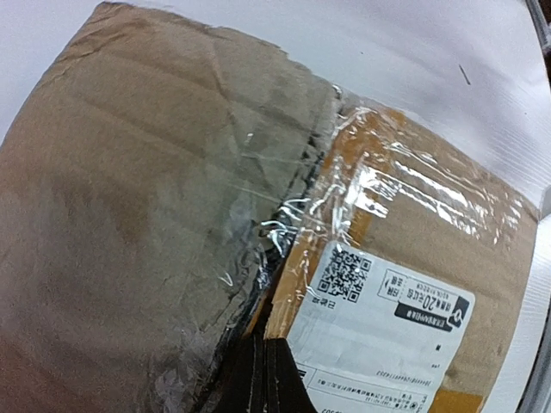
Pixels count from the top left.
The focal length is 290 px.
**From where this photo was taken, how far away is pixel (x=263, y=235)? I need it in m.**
0.150 m

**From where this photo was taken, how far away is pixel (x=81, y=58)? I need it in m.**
0.173 m

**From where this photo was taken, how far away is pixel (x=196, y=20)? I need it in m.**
0.184 m

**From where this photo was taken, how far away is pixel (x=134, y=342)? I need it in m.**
0.138 m

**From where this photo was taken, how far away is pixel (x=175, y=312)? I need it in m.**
0.140 m

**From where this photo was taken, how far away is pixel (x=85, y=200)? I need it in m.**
0.153 m

